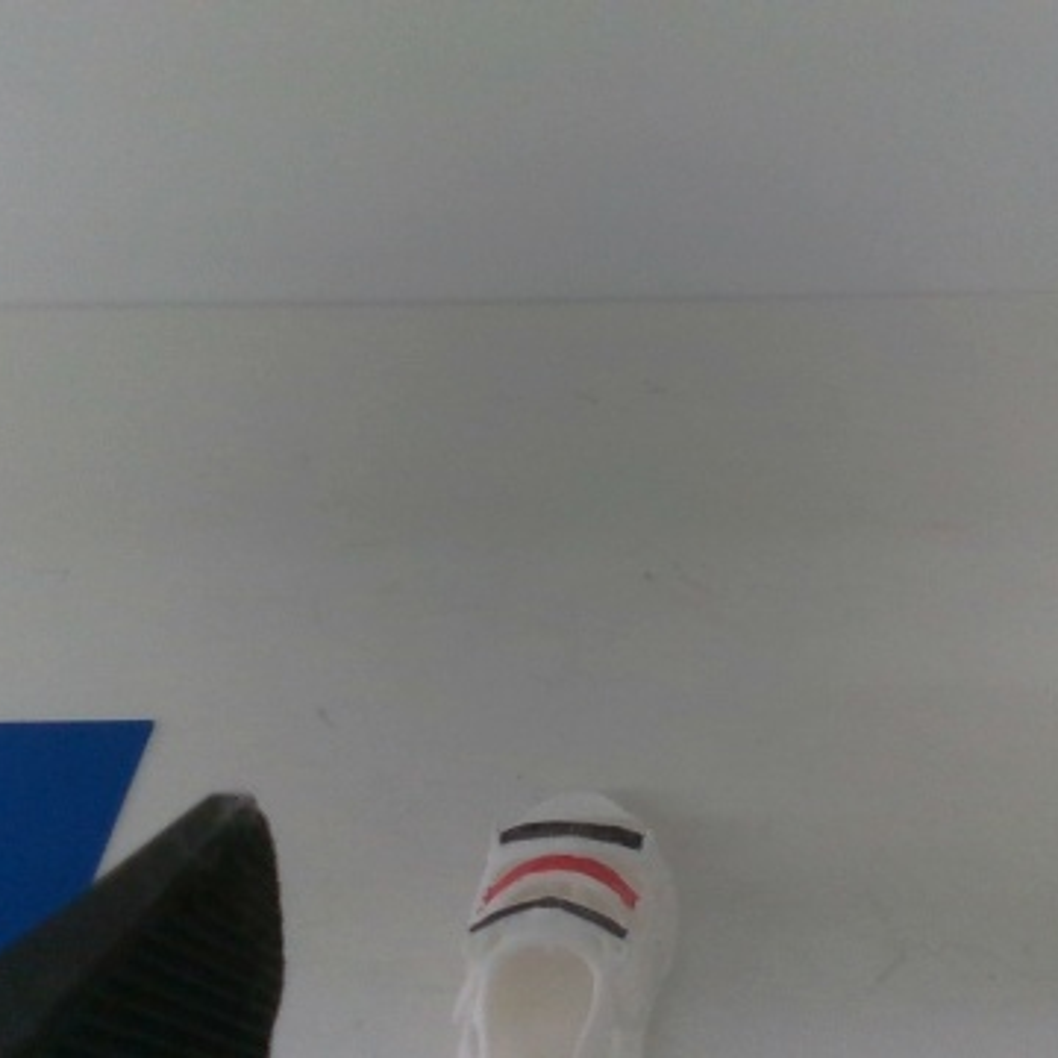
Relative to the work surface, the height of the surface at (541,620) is 0 inches.
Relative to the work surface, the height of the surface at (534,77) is 4 inches.
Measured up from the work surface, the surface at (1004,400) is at 0 inches.
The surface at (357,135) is 3 inches above the work surface.
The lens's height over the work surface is 13 inches.
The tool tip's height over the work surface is 9 inches.
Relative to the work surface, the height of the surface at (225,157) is 3 inches.
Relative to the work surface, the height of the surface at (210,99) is 4 inches.
